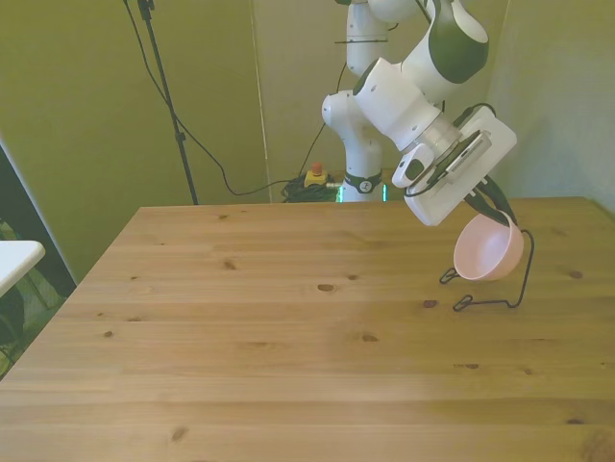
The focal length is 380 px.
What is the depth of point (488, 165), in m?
0.60
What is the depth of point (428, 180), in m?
0.60
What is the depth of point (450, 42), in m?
0.55
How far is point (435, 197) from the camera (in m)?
0.61
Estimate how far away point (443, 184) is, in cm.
60.7
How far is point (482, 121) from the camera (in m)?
0.60
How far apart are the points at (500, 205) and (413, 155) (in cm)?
16.8
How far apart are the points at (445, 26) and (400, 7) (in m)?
0.19
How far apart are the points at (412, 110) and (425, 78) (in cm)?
6.5
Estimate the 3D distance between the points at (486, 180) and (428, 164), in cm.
10.8
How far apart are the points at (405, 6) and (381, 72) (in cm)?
22.0
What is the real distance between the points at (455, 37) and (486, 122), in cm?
13.9
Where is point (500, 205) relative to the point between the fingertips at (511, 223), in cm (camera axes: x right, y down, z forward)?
-2.6, -2.9, -1.4
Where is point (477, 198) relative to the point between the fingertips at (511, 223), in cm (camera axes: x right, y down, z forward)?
-6.4, -4.0, -1.5
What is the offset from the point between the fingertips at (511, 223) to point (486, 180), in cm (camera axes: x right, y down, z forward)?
-4.9, -6.9, -1.7
